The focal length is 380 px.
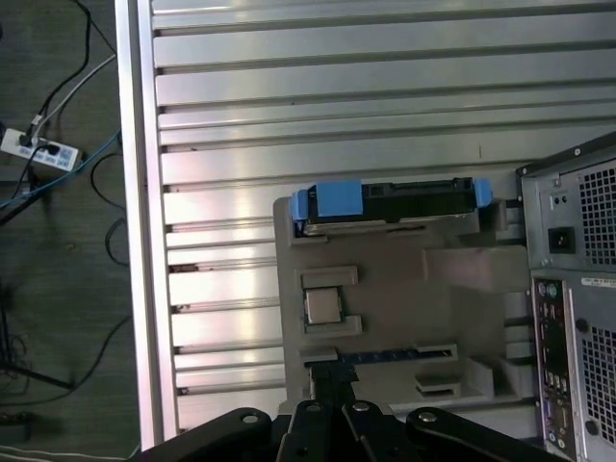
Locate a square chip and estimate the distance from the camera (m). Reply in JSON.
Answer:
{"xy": [322, 306], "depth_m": 0.359}

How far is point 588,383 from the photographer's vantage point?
309 mm

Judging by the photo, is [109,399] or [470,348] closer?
[470,348]

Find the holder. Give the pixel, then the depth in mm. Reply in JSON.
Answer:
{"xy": [386, 289], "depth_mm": 371}

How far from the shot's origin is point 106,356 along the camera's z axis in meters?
1.187

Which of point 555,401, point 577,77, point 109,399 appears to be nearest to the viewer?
point 555,401

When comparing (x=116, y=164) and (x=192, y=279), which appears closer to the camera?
(x=192, y=279)

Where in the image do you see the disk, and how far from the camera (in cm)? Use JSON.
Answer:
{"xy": [390, 202], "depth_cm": 22.6}

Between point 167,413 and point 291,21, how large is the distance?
412 mm

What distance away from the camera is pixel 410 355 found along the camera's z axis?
353 millimetres

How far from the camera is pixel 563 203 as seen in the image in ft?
1.123

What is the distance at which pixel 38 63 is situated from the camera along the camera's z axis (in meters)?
1.236

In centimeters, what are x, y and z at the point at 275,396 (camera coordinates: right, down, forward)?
(-2.9, 15.7, 37.3)

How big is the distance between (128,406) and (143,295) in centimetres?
102.0

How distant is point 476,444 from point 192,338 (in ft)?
1.051

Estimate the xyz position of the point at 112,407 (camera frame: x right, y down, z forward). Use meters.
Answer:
(-0.605, 0.538, 1.181)

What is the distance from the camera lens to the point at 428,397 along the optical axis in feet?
1.145

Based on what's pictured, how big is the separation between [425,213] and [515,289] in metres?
0.075

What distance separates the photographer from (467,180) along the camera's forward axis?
0.745ft

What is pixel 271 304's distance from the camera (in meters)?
0.375
